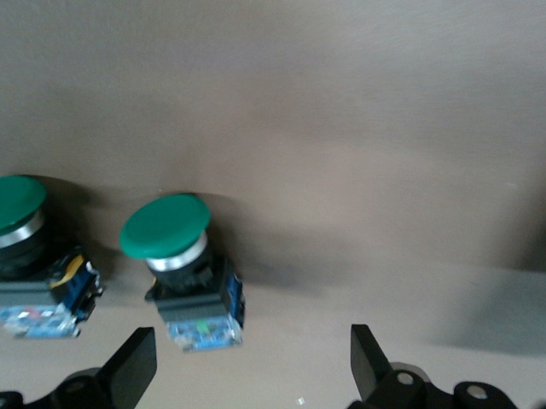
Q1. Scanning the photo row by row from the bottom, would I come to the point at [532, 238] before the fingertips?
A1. No.

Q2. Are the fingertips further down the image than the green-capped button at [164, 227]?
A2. Yes.

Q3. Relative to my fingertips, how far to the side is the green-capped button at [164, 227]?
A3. Left 0.036 m.

